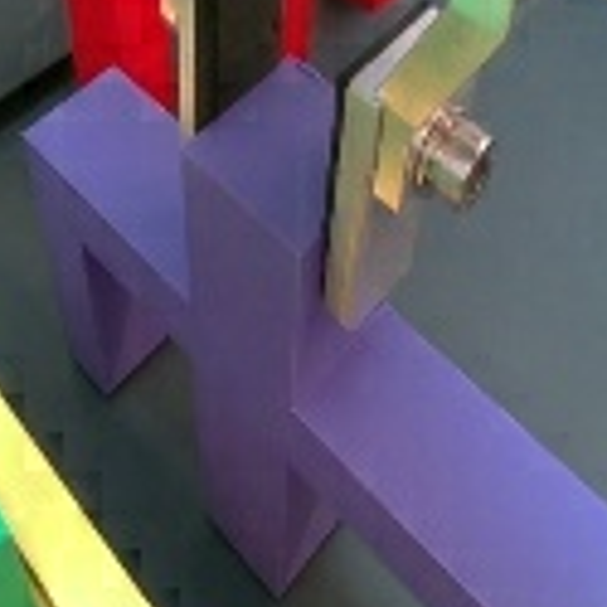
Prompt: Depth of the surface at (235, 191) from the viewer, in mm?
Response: ~147 mm

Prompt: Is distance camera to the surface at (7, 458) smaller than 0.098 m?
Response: no

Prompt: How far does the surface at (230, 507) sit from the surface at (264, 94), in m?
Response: ~0.089 m

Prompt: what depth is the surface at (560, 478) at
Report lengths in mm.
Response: ~160 mm

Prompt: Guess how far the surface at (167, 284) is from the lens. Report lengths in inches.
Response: ~7.1 in

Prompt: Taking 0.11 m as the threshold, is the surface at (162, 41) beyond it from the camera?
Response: yes

